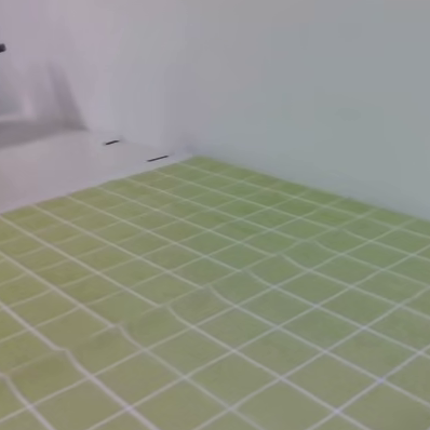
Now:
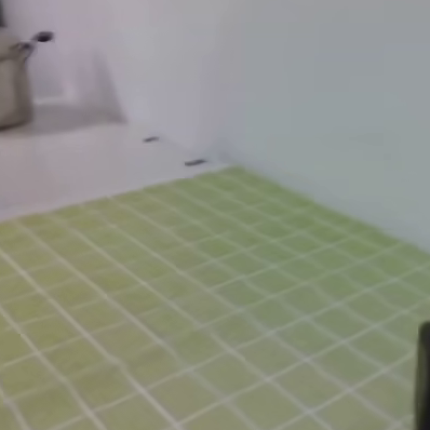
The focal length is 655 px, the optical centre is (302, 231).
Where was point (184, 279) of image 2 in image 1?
[143, 264]
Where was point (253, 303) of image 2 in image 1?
[219, 279]
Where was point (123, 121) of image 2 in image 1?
[83, 129]
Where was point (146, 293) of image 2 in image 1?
[100, 281]
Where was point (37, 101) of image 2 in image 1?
out of view
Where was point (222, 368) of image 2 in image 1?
[182, 346]
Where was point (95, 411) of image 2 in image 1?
[35, 403]
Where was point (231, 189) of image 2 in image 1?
[196, 177]
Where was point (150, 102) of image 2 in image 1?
[105, 99]
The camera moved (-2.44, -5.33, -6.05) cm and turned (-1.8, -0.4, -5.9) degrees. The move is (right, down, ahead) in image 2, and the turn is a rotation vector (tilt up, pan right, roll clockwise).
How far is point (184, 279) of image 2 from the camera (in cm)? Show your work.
Same point in image 1: (143, 264)
Lens distortion: small
Without the rotation = (143, 264) rotated by (1.8, 0.4, 5.9) degrees = (146, 227)
Shift in y = 227 - 279 = -52 px
Pixels from centre = 227 - 231 = -4 px
Depth = (focal length · move down - pixels from centre · move ahead) / shift = (655 · (-5.33) - (-4) · (-6.05)) / (-52) = (-3491.15 - 24.2) / (-52) = -3515.35 / (-52) = 67.6 cm
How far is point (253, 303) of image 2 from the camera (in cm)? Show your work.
Same point in image 1: (219, 279)
Lens distortion: small
Without the rotation = (219, 279) rotated by (1.8, 0.4, 5.9) degrees = (220, 250)
Shift in y = 250 - 303 = -53 px
Pixels from centre = 250 - 231 = 19 px
Depth = (focal length · move down - pixels from centre · move ahead) / shift = (655 · (-5.33) - 19 · (-6.05)) / (-53) = (-3491.15 - (-114.95)) / (-53) = -3376.2 / (-53) = 63.7 cm
